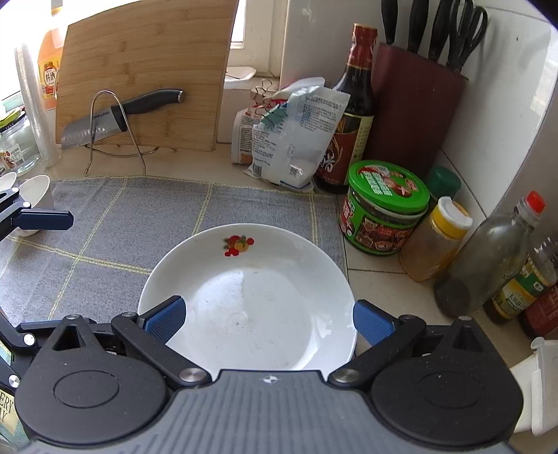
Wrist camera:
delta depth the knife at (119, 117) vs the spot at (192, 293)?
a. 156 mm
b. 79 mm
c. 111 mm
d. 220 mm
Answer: b
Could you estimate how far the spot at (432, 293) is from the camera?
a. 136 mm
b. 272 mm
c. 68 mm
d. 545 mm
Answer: b
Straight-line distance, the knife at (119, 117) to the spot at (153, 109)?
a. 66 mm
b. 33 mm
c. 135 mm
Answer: a
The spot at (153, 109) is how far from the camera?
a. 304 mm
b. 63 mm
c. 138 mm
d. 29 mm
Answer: a
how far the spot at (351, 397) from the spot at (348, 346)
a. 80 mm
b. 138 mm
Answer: b
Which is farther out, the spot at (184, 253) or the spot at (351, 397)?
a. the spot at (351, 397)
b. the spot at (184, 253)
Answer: b
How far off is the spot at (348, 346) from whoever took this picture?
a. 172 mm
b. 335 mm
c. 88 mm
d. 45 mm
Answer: a
